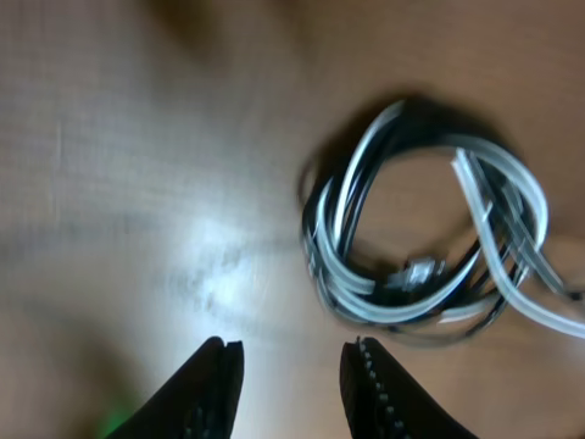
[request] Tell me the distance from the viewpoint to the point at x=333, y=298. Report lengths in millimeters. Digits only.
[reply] 195
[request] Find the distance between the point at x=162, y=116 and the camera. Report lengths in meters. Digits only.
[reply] 0.149
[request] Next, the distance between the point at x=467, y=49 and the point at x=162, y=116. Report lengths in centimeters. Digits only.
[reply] 12.7
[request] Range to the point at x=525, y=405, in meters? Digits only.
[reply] 0.313
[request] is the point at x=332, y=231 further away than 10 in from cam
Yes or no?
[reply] No.
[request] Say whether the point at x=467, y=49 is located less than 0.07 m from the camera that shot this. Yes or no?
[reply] No.
